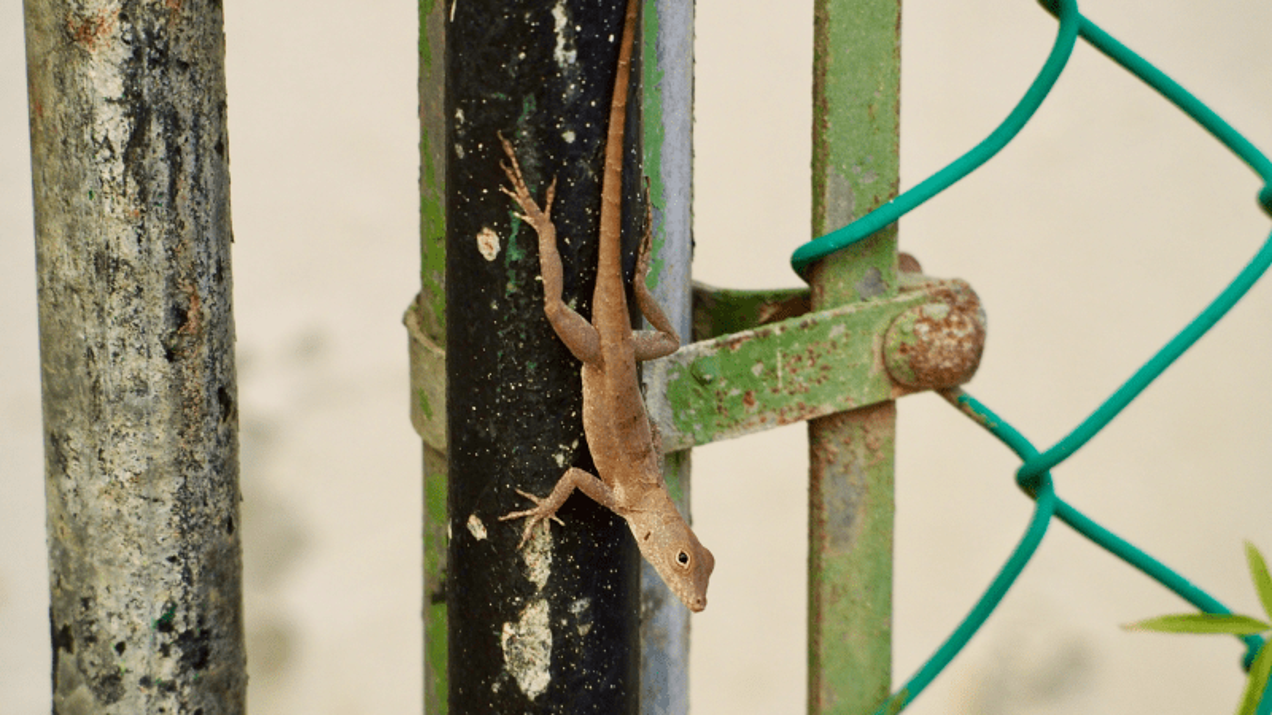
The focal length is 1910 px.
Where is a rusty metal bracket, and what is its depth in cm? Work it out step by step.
Position in the image: (775, 359)
Opposite edges: (412, 402), (985, 336)
Apparent size = √((985 - 412)² + (402 - 336)²) = 577 px
True size ≈ 11.8 cm
Depth = focal length × true size / apparent size = 1910 × 11.8 / 577 = 39.1 cm
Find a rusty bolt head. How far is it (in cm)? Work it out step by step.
Position in the image: (937, 340)
Opposite edges: (897, 383), (977, 297)
Apparent size = √((977 - 897)² + (383 - 297)²) = 117 px
True size ≈ 2.4 cm
Depth = focal length × true size / apparent size = 1910 × 2.4 / 117 = 39.2 cm
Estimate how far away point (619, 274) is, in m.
0.343
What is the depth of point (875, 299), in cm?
39.6
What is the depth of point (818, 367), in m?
0.391
